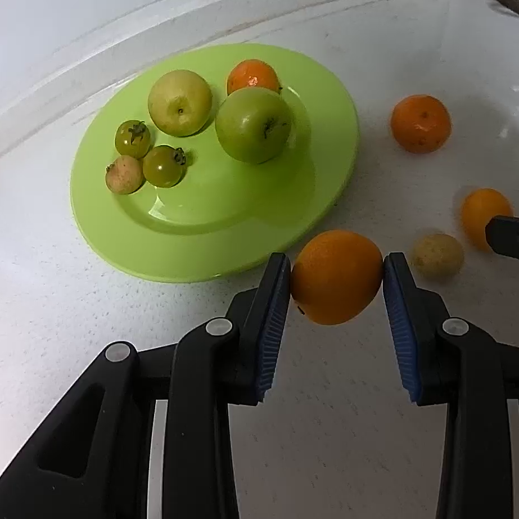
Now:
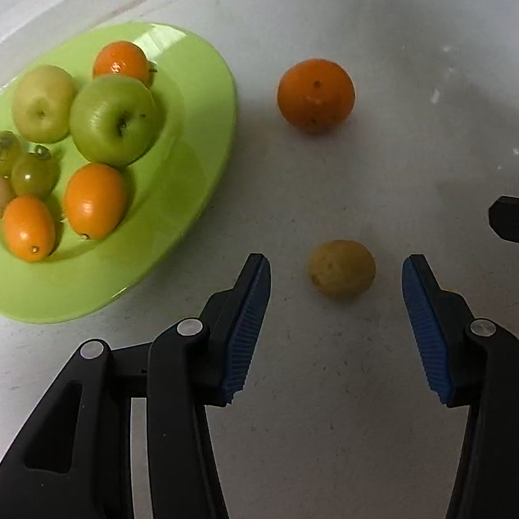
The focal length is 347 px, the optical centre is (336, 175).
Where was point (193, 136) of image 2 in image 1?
[321, 146]
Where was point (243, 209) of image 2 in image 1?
[359, 207]
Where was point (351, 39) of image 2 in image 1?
[442, 77]
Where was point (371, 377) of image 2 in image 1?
hidden
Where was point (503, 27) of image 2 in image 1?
out of view
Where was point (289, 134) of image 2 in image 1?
[396, 152]
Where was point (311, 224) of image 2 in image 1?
[413, 223]
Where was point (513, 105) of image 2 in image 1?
out of view
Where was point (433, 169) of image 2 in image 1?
[507, 190]
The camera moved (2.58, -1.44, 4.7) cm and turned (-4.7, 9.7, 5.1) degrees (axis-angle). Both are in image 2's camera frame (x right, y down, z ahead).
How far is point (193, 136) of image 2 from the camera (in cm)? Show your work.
In image 1: (321, 146)
Lens distortion: too large to triangulate
Depth ≈ 17.3 cm
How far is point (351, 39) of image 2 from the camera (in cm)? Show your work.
In image 1: (442, 77)
Lens distortion: too large to triangulate
Depth ≈ 25.5 cm
